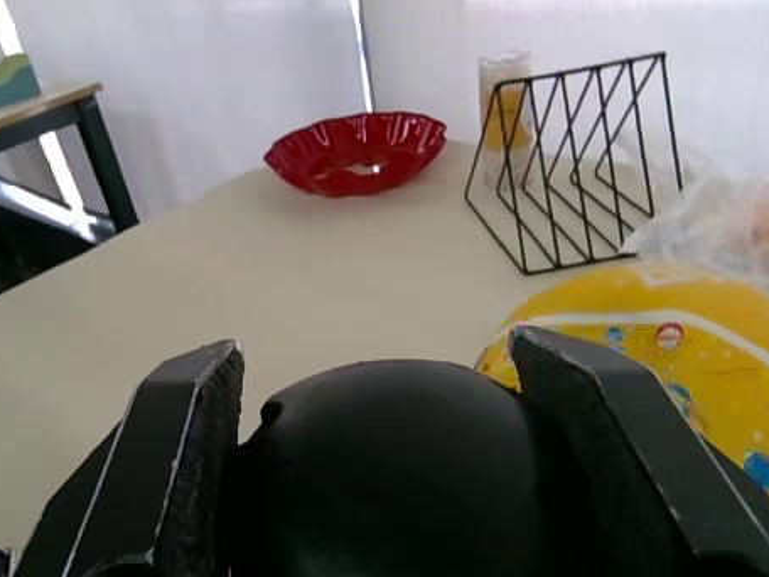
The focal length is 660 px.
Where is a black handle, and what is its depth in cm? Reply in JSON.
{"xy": [390, 530], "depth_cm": 6.7}
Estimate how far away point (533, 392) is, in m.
0.089
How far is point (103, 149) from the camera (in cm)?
156.3
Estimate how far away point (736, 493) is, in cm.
6.1
